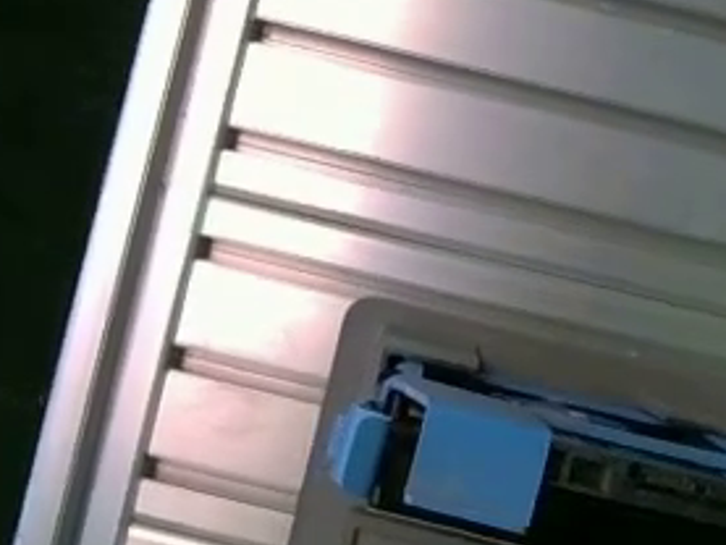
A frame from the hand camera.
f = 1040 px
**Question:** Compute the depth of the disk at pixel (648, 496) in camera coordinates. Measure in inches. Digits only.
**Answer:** 8.3

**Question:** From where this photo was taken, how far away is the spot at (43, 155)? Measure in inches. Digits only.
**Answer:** 47.5

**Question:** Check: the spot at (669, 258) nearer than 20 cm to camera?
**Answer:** no

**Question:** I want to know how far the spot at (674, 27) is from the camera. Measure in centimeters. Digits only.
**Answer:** 36.1

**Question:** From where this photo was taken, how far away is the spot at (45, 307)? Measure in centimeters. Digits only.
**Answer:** 120.4

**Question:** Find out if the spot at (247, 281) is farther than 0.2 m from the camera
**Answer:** yes

